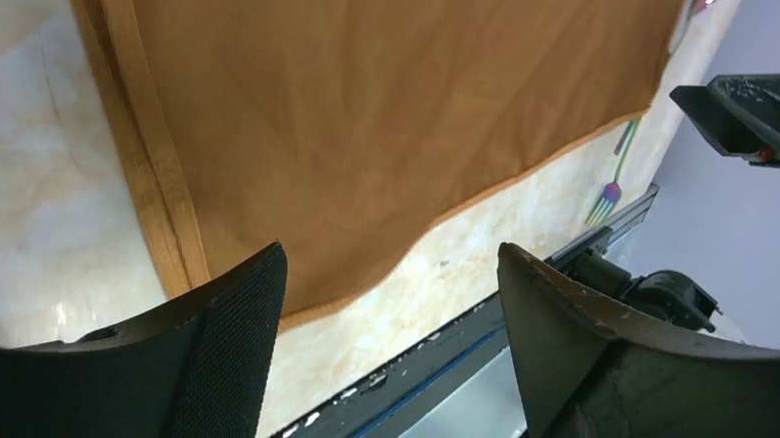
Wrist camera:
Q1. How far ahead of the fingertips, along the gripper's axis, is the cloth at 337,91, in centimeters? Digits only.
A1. 6.8

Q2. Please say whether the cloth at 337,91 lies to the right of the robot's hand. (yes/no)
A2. No

